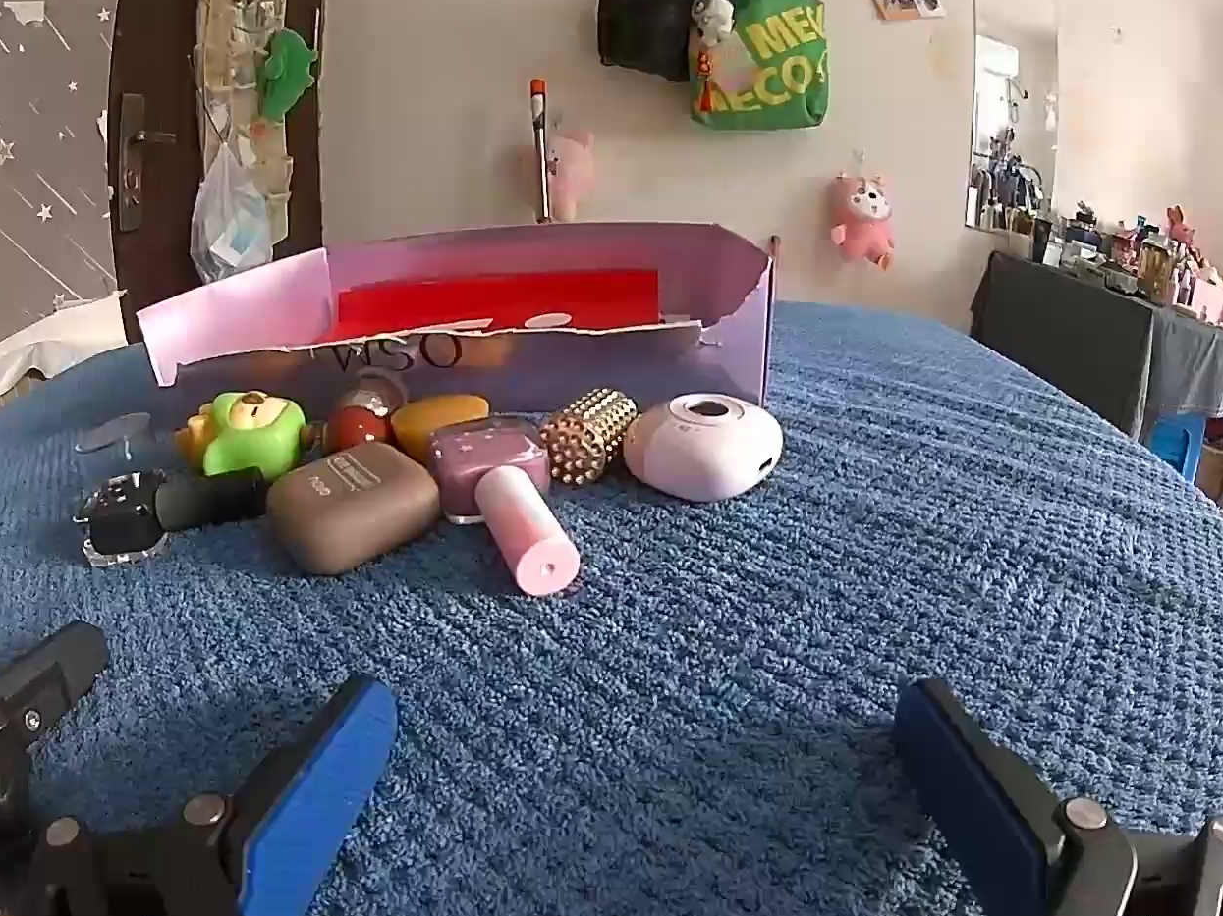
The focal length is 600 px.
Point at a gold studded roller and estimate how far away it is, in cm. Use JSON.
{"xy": [584, 436], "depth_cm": 18.8}
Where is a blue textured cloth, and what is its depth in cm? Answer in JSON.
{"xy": [644, 861], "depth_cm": 8.5}
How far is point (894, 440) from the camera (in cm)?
22.9
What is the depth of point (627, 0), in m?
0.92
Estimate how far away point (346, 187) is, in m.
1.27
